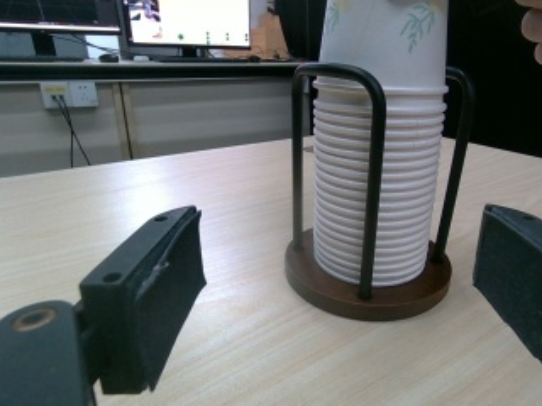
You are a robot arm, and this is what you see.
### Which is farther away in this picture, the point at (329, 354) or the point at (248, 192)?
I think the point at (248, 192).

### Compute the depth of the point at (39, 49) in camera coordinates.
The point at (39, 49) sits about 167.2 cm away.

### The point at (285, 197) nearer to the lens than the point at (390, 293)?
No

### Give the depth of the point at (153, 315) relative to the camera.
Looks like 7.4 cm.

